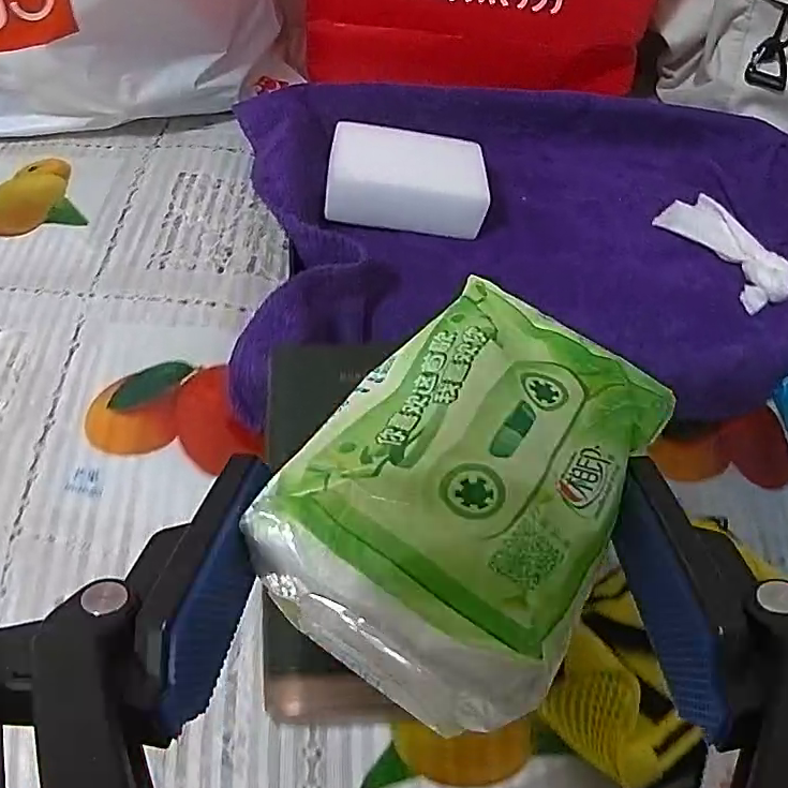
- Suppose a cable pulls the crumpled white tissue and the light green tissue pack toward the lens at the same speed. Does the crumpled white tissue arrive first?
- no
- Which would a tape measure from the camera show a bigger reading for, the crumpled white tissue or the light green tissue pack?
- the crumpled white tissue
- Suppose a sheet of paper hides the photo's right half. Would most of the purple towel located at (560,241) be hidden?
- yes
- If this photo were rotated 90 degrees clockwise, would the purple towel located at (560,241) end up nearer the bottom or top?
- bottom
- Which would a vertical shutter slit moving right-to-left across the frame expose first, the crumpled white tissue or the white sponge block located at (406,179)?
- the crumpled white tissue
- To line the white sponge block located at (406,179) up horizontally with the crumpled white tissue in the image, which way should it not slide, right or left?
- left
